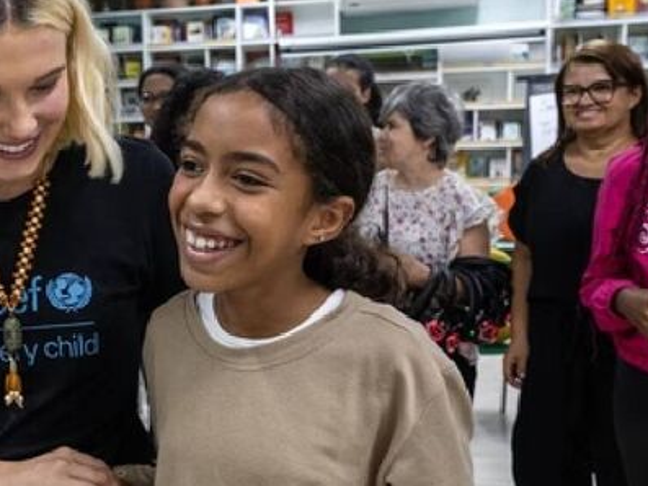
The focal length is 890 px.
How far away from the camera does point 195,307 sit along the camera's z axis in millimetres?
1084

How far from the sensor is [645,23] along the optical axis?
7.84 meters

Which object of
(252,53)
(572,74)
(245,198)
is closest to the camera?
(245,198)

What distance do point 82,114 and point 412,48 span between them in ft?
23.1

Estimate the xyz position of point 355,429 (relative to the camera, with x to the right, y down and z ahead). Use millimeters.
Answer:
(32, 205, 988)

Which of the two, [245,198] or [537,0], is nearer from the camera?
[245,198]

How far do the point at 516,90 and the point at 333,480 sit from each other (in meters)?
7.58

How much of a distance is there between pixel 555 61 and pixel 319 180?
729cm

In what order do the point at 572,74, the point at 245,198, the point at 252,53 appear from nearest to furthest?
the point at 245,198
the point at 572,74
the point at 252,53

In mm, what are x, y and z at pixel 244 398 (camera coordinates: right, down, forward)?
(-92, 178, 1010)

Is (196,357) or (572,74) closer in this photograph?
(196,357)

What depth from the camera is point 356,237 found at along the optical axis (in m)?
1.16

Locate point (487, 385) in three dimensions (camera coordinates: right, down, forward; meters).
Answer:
(0.91, 0.81, 5.24)

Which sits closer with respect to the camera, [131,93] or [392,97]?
[392,97]

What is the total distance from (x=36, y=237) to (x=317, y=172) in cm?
34

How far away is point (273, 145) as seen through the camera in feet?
3.27

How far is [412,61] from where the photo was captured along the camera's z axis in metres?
7.99

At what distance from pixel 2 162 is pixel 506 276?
201cm

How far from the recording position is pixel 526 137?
6.66 m

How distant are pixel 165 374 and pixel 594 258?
1302mm

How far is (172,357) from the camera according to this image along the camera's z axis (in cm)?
107

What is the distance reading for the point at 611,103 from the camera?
2.59 meters

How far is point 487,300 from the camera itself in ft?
8.16
